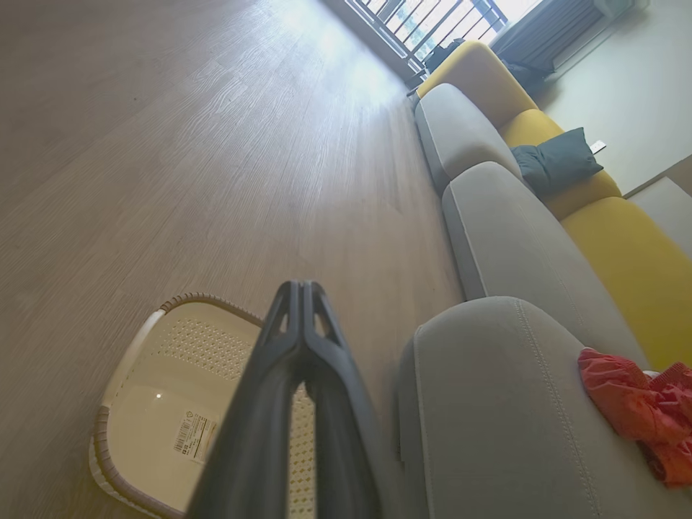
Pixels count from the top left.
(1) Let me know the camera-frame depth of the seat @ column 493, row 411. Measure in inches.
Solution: 22.7 inches.
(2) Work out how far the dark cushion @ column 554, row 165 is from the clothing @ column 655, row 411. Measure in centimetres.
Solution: 164.8 centimetres.
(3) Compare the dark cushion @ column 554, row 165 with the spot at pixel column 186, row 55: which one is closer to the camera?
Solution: The spot at pixel column 186, row 55.
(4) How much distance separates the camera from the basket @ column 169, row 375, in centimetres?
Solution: 48.6 centimetres.
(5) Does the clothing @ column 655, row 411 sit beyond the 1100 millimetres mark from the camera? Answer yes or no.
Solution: No.
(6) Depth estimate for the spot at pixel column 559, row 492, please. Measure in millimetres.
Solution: 464 millimetres.
